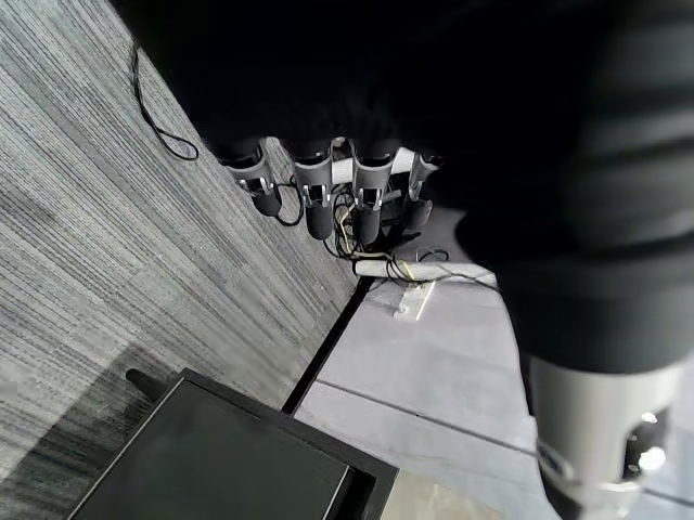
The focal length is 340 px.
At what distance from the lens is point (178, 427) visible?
1.444 feet

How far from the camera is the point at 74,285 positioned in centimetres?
60.2

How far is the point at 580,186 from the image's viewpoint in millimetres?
44

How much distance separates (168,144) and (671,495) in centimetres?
109.2

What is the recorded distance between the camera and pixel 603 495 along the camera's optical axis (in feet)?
0.27

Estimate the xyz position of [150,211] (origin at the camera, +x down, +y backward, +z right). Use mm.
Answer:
(-136, -682, -408)

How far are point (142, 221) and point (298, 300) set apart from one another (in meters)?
0.47

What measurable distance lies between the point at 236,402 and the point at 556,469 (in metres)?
0.41

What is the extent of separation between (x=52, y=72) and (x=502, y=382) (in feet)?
3.32

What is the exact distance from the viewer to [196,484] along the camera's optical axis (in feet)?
1.22

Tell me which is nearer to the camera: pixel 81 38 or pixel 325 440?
pixel 325 440

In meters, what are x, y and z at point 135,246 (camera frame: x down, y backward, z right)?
(-0.065, -0.669, -0.430)

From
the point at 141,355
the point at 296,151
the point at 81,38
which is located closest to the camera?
the point at 296,151

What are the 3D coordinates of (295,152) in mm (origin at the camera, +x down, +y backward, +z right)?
(-45, -120, -21)

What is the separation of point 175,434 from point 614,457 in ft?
1.59

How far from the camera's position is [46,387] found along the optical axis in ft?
1.93

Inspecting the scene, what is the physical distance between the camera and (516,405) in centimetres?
71.0

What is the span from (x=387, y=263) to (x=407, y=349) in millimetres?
301

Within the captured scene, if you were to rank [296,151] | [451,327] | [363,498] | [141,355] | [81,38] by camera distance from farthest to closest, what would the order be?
[451,327] → [141,355] → [81,38] → [363,498] → [296,151]

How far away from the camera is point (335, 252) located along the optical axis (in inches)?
44.14

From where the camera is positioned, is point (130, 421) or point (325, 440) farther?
point (130, 421)

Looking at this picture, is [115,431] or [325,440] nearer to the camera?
[325,440]

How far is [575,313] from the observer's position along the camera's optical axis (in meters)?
0.06
